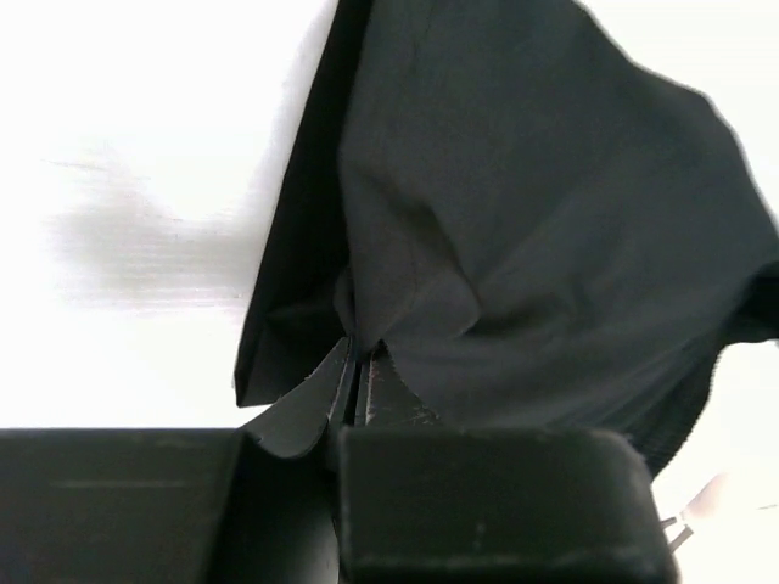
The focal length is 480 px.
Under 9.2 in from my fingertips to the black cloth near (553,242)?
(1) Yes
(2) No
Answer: 1
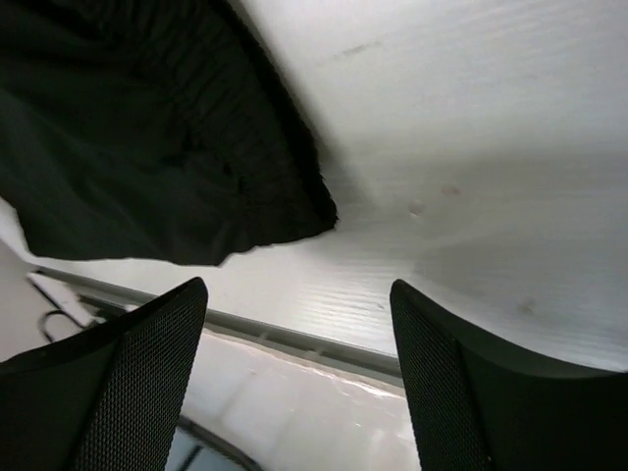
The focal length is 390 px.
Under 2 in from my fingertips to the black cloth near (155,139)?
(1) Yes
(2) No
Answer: 2
